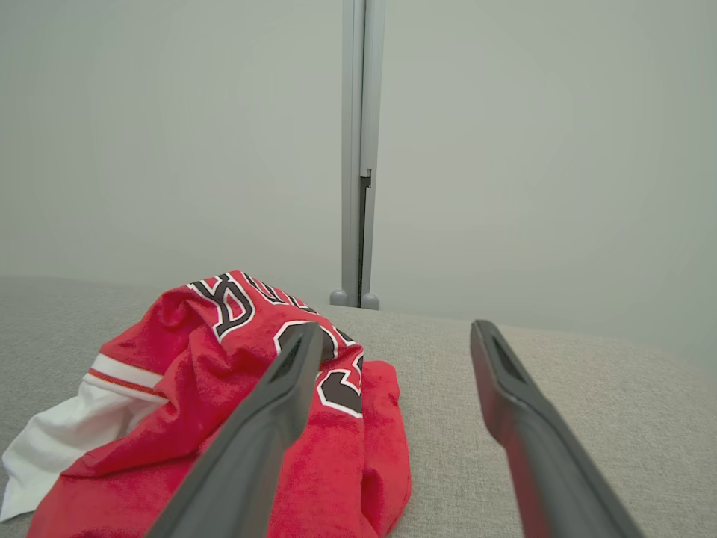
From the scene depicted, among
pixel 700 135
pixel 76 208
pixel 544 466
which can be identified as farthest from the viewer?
pixel 76 208

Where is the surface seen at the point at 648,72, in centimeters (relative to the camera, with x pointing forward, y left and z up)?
(60.2, -49.7, 33.9)

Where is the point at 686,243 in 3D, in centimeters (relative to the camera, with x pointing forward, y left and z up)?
(67.1, -64.8, 5.4)

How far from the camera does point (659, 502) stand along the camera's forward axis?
0.707 ft

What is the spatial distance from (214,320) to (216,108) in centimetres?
66.4

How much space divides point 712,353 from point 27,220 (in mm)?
1628

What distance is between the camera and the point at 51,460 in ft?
0.709

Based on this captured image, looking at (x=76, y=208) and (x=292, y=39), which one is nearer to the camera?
(x=292, y=39)

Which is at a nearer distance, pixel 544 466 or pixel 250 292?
pixel 544 466

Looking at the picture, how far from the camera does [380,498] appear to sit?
0.608 feet

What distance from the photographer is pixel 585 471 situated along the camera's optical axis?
0.182 ft

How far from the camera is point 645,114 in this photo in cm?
62.1

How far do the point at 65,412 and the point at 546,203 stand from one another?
75.2 centimetres

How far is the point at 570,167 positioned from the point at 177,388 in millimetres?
728

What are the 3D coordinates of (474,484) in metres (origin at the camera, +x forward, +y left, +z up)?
(0.227, -0.076, -0.142)

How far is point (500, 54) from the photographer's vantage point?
2.097 ft

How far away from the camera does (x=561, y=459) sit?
2.31 inches

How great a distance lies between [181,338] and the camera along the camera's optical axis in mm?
242

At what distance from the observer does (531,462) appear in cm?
6.1

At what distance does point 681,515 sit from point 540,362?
0.179 m

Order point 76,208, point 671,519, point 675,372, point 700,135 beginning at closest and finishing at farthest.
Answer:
point 671,519 < point 675,372 < point 700,135 < point 76,208

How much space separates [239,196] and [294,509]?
0.736 metres
